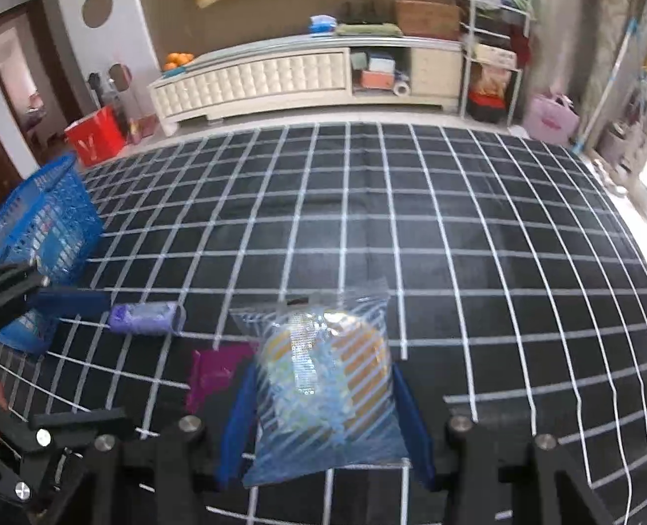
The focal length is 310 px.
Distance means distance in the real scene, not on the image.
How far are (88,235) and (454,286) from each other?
1.481 feet

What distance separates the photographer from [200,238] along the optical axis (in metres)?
0.349

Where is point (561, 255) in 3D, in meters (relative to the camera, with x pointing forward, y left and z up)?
(0.283, -0.284, 0.015)

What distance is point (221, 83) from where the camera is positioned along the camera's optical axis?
1.375 meters

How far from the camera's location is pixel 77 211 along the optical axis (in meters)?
0.290

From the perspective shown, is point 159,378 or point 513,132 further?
point 513,132

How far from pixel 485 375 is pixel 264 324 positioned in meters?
0.200

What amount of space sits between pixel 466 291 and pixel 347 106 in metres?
1.532

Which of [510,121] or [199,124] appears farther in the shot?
[199,124]

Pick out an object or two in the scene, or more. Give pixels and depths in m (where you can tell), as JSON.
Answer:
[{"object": "grid cloth", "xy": [472, 247], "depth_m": 0.301}, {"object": "clear striped snack bag", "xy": [323, 381]}]

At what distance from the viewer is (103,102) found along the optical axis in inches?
59.99

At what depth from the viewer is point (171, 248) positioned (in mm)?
346

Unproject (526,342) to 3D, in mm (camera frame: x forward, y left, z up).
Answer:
(227, -186, -70)

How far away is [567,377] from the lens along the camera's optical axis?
0.649 feet

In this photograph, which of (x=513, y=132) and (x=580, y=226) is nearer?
(x=580, y=226)

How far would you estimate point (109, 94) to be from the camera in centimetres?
150.7

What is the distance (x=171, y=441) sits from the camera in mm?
61

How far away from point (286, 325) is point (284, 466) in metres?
0.053
